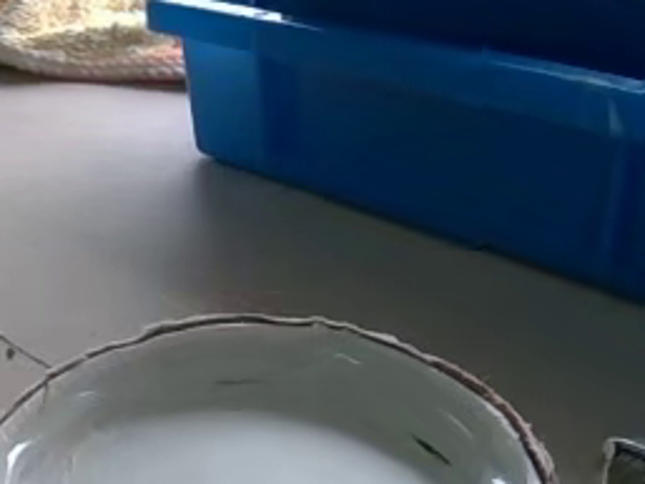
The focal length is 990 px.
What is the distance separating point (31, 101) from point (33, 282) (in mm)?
194

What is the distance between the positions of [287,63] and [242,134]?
0.039 meters

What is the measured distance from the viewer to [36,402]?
0.307 feet

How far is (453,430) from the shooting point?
0.311ft

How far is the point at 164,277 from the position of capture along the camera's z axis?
0.295 metres

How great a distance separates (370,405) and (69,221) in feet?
0.830

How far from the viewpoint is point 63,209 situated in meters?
0.343

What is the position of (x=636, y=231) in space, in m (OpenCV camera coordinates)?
(0.080, -0.001, 0.277)

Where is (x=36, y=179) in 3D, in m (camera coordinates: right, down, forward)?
(-0.109, -0.024, 0.372)

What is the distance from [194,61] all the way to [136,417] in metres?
0.295

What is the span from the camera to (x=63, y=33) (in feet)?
1.647

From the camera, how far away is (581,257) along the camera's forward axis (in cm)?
29.1

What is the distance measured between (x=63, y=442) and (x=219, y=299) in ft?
0.624

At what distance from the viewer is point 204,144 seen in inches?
15.45

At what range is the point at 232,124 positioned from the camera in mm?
374

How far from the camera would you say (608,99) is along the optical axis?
264 millimetres

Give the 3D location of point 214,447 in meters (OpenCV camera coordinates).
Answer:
(-0.010, 0.020, 0.094)

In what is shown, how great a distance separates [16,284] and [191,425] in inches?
8.41
